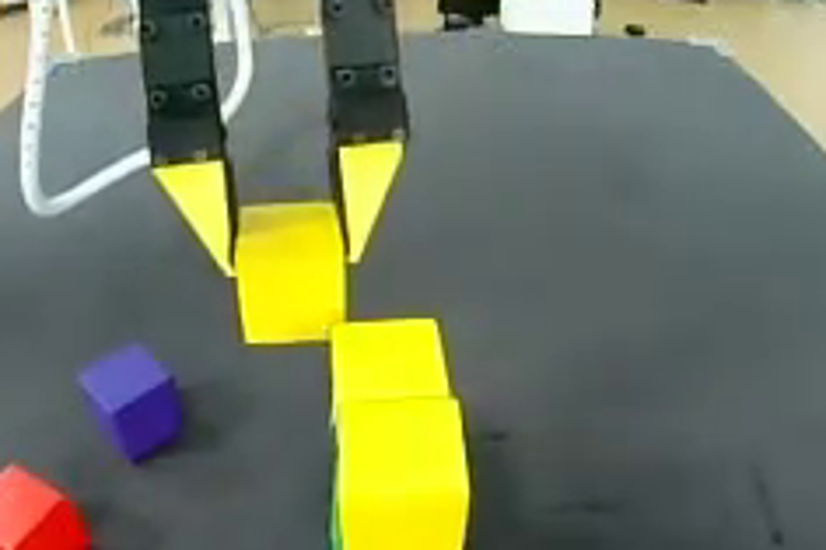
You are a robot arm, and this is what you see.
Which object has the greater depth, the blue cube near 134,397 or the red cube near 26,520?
Looks like the blue cube.

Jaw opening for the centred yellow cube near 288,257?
3.2cm wide.

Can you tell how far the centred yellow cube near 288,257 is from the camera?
About 21.3cm from the camera.

